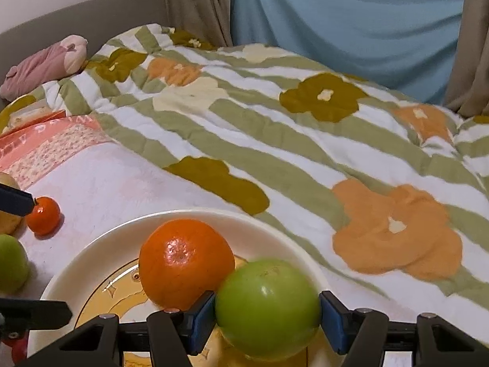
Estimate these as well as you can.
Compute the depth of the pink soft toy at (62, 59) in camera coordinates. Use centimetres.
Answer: 78.1
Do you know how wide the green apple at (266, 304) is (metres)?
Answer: 0.047
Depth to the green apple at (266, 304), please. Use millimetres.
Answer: 117
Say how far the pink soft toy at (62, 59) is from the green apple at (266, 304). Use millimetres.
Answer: 1210
